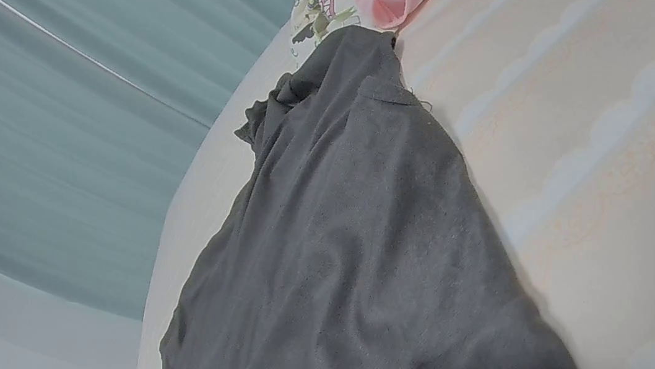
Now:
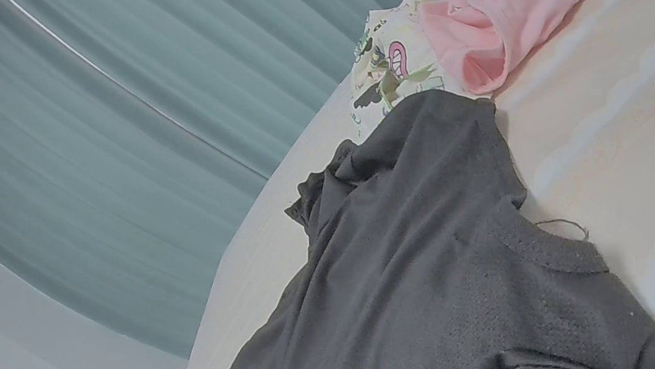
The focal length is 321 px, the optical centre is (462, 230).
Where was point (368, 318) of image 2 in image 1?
[299, 187]
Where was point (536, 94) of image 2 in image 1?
[424, 27]
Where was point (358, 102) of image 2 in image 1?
[295, 38]
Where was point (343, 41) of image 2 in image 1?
out of view
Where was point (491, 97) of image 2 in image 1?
[395, 30]
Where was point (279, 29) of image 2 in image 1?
out of view
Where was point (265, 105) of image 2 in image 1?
[206, 52]
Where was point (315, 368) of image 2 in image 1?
[261, 239]
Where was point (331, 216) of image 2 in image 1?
[273, 132]
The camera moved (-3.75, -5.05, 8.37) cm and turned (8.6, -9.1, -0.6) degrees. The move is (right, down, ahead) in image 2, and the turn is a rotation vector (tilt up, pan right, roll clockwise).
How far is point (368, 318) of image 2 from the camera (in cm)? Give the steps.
Match in image 1: (299, 187)
Lens distortion: too large to triangulate
Depth ≈ 18.5 cm
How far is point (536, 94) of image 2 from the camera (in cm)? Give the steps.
Match in image 1: (424, 27)
Lens distortion: too large to triangulate
Depth ≈ 19.9 cm
